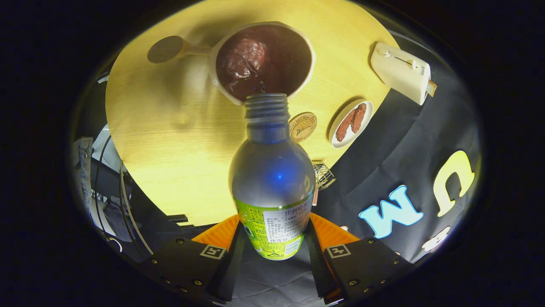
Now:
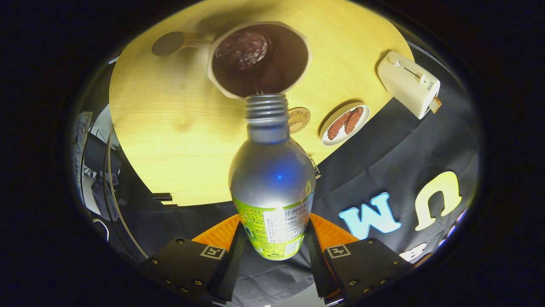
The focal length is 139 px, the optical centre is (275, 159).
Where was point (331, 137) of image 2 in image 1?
[340, 139]
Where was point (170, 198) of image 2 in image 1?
[186, 219]
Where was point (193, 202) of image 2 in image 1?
[209, 221]
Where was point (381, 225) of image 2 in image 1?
[403, 218]
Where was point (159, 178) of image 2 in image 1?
[171, 199]
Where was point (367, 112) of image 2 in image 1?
[370, 108]
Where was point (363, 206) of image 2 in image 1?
[382, 202]
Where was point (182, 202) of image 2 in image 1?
[198, 222]
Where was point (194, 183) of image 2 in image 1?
[209, 202]
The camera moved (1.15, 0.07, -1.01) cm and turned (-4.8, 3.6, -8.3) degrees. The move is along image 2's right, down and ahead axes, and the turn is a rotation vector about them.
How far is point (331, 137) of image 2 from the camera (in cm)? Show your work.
Same point in image 1: (340, 139)
Lens distortion: too large to triangulate
Depth ≈ 42.6 cm
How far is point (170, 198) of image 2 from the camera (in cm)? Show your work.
Same point in image 1: (186, 219)
Lens distortion: too large to triangulate
Depth ≈ 39.5 cm
